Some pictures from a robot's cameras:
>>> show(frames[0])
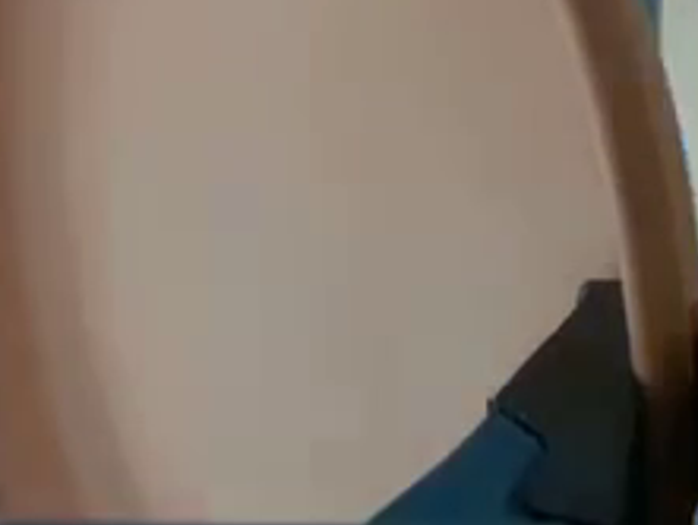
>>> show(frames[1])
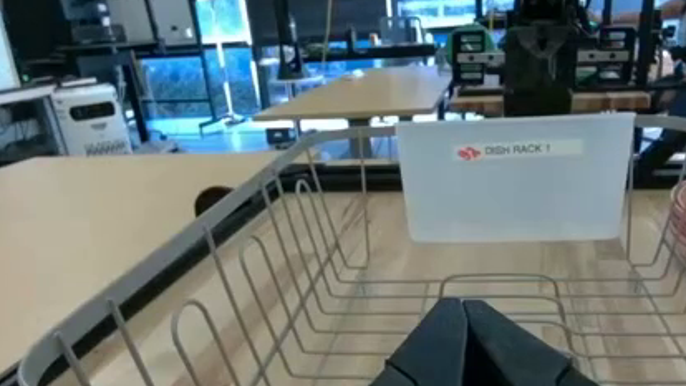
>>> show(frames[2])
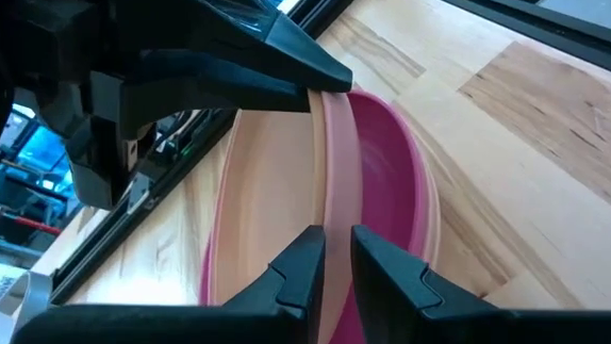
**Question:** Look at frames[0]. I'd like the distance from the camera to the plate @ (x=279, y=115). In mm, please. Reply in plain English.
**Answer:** The camera is 162 millimetres from the plate @ (x=279, y=115).

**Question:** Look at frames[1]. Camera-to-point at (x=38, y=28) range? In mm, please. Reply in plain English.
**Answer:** The camera is 3876 millimetres from the point at (x=38, y=28).

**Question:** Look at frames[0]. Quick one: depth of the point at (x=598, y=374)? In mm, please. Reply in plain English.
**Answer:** Roughly 80 millimetres.

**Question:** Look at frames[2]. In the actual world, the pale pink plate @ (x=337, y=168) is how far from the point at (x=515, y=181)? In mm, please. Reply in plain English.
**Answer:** I get 114 millimetres.

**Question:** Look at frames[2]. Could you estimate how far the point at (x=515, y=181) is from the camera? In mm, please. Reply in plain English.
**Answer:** The camera is 176 millimetres from the point at (x=515, y=181).

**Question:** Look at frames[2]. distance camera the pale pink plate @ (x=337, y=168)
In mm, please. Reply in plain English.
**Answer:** Somewhere near 118 millimetres.

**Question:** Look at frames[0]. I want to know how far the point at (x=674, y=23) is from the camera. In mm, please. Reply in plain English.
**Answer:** Roughly 1142 millimetres from the viewpoint.

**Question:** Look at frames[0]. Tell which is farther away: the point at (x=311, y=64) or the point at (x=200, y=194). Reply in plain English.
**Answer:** That would be the point at (x=200, y=194).

